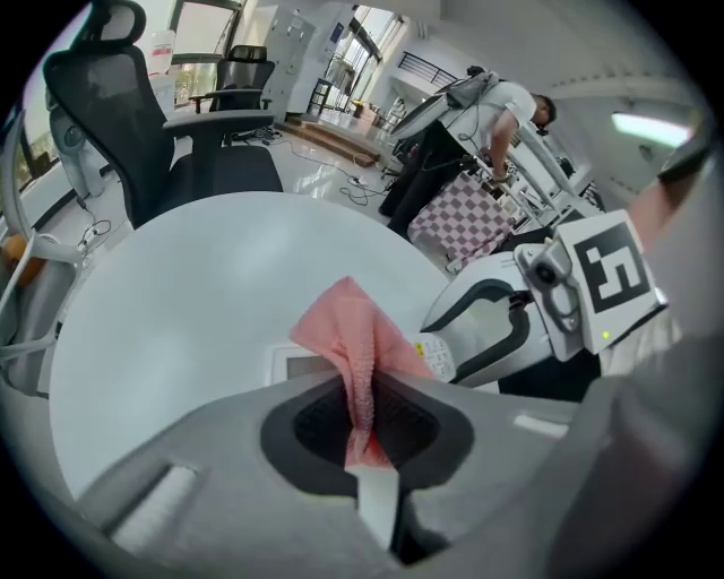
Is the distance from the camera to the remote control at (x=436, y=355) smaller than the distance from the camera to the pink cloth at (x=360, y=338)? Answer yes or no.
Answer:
No.
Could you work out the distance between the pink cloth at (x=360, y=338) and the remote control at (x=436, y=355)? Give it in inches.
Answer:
3.2 in.
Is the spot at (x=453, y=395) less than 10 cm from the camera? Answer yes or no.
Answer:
Yes.
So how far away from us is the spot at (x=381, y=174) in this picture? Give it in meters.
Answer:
2.218 m.
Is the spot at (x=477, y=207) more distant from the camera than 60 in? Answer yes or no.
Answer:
No.
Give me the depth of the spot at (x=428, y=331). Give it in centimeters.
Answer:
15.7 cm.
